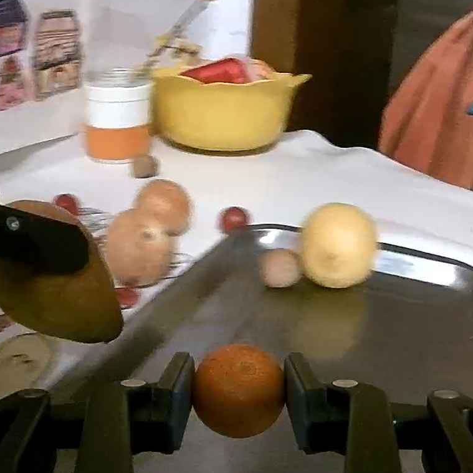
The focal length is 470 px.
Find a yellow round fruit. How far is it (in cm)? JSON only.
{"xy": [339, 240], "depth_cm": 28.2}
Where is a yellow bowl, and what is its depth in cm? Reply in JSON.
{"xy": [218, 116], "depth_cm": 53.3}
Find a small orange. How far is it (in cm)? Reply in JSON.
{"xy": [238, 384], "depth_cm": 11.7}
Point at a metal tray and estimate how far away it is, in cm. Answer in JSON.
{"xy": [429, 322], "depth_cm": 27.7}
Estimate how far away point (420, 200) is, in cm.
49.6
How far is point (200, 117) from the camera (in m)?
0.54
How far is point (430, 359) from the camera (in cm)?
24.3
